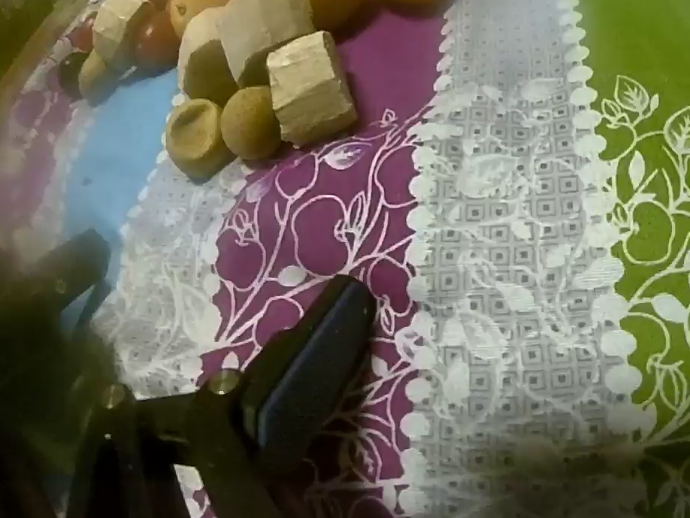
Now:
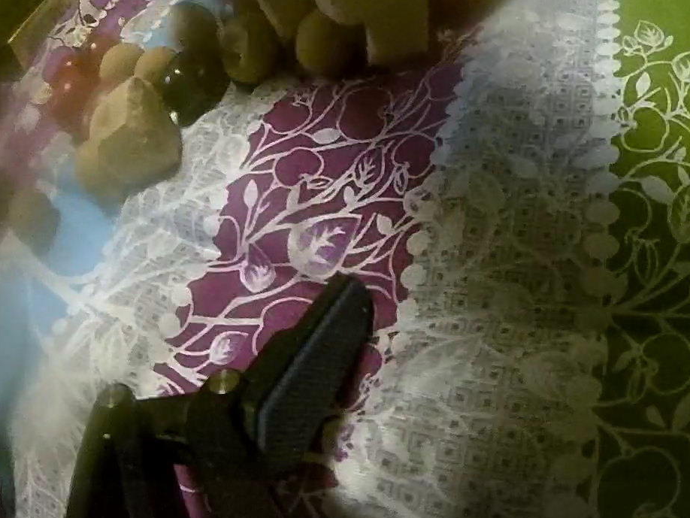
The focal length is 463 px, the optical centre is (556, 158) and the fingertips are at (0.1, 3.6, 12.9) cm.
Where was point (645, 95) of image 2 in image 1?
[641, 184]
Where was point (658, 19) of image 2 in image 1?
[638, 71]
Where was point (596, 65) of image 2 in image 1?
[577, 144]
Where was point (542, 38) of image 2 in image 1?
[508, 120]
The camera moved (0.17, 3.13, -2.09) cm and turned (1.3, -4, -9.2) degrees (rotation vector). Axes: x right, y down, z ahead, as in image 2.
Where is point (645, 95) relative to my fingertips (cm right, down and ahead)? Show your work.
Same point in image 1: (641, 184)
Lens distortion: small
Without the rotation = (641, 184) rotated by (-1.3, 4, 9.2) degrees = (669, 211)
Parallax in y = 211 - 95 = 116 px
Pixels from centre = 211 - 158 = 53 px
Depth = (focal length * move down - pixels from centre * move ahead) / parallax = (463 * 3.13 - 53 * (-2.09)) / 116 = (1449.19 - (-110.77)) / 116 = 1559.96 / 116 = 13.4 cm
Right of the camera = (x - centre x) * depth / focal length = (645 - 556) * 13.4 / 463 = 2.6 cm
Down from the camera = (y - centre y) * depth / focal length = (95 - 158) * 13.4 / 463 = -1.8 cm
From the fingertips = (right, down, depth) - fingertips = (2.6, -1.8, 13.4) - (0.1, 3.6, 12.9) = (2.5, -5.4, 0.5) cm
Would closing now pinch that exact spot? no
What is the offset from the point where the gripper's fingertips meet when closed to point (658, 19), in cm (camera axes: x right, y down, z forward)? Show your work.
Same point in image 1: (638, 71)
Lens distortion: too large to triangulate
Estimated depth: about 16.3 cm
Right of the camera: about 3.8 cm
Down from the camera: about -5.2 cm
From the fingertips = (right, down, depth) - fingertips = (3.8, -5.2, 16.3) - (0.1, 3.6, 12.9) = (3.7, -8.8, 3.4) cm
Would closing now pinch that exact spot? no
